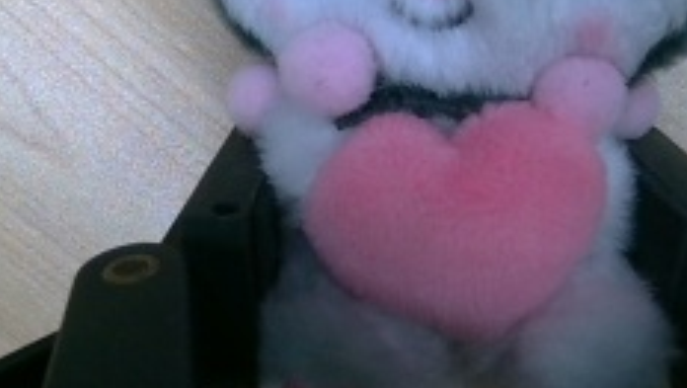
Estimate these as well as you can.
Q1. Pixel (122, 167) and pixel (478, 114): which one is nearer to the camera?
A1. pixel (478, 114)

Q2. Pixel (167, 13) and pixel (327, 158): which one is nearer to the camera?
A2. pixel (327, 158)

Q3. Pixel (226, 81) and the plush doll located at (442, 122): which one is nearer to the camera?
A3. the plush doll located at (442, 122)

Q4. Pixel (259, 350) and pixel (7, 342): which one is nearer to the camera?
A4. pixel (259, 350)

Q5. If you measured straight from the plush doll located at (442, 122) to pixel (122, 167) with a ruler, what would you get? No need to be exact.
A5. 73 mm

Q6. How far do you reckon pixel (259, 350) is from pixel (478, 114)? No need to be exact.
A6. 38 mm

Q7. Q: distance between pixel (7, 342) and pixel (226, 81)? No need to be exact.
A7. 62 mm

